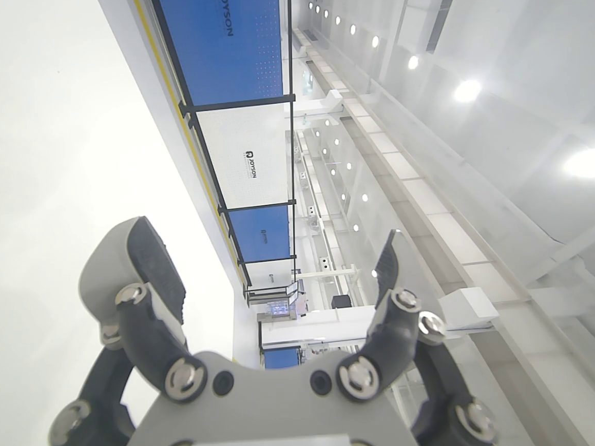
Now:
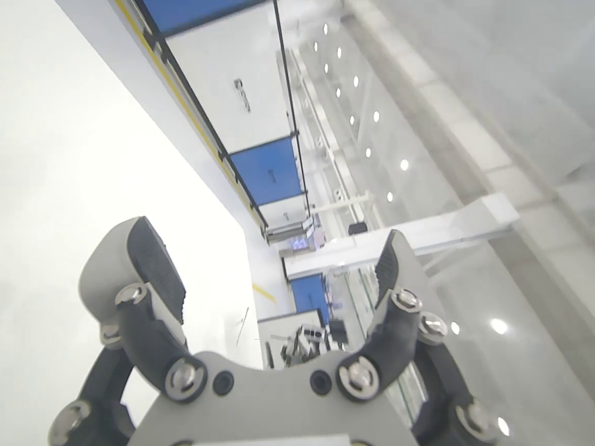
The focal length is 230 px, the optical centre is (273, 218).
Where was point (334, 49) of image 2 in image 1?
[333, 138]
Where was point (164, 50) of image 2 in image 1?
[192, 118]
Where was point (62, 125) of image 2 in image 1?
[130, 192]
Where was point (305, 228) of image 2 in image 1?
[288, 293]
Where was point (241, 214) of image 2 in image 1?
[229, 268]
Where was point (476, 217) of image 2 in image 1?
[456, 308]
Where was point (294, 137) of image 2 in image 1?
[291, 205]
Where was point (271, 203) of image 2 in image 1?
[258, 262]
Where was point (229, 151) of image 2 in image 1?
[228, 207]
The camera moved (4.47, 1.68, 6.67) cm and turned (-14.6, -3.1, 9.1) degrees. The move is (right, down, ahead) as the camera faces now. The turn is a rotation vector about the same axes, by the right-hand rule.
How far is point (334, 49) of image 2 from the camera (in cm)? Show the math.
Same point in image 1: (333, 138)
Lens distortion: small
With the camera's turn undone = (333, 138) rotated by (14.6, 3.1, -9.1) degrees = (335, 51)
Parallax in y = 51 − 49 = 2 px, too small to triangulate
Estimated depth ≈ 674.8 cm
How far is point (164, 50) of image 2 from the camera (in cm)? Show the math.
Same point in image 1: (192, 118)
Lens distortion: small
With the camera's turn undone = (192, 118) rotated by (14.6, 3.1, -9.1) degrees = (173, 57)
Parallax in x = 173 − 164 = 9 px, too small to triangulate
Estimated depth ≈ 174.5 cm
